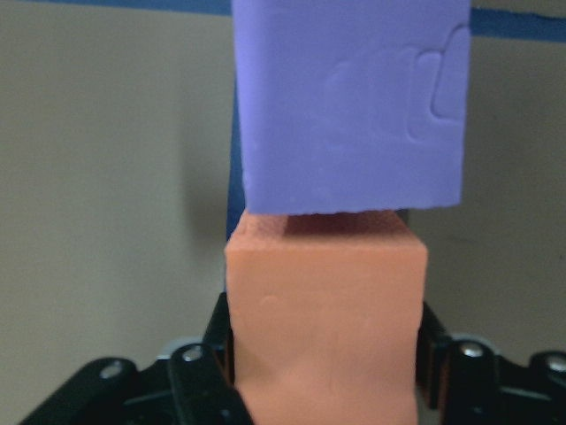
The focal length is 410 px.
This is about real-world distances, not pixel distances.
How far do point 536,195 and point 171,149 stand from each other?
0.151 meters

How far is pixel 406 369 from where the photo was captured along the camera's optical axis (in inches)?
4.92

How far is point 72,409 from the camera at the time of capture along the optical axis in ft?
0.309

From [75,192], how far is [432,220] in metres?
0.152

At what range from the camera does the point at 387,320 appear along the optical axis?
0.122 m

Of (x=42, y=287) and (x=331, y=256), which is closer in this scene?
(x=331, y=256)

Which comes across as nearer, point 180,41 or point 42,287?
point 180,41

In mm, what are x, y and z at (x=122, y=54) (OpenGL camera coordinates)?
(-66, 62, -164)

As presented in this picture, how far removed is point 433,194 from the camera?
0.110 m

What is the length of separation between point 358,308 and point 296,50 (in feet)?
0.241

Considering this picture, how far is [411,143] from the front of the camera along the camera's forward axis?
10.7 cm

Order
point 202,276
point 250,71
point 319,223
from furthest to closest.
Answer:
1. point 202,276
2. point 319,223
3. point 250,71

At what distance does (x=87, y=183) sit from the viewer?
0.576 feet

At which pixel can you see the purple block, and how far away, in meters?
(349, 106), 0.106 meters

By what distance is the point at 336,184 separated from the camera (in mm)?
110

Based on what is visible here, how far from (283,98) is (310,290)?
0.179 ft

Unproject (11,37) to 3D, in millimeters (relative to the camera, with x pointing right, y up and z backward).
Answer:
(-111, 69, -164)

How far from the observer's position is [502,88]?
0.522 ft

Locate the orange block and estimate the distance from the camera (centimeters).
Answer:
[323, 320], 12.2 centimeters
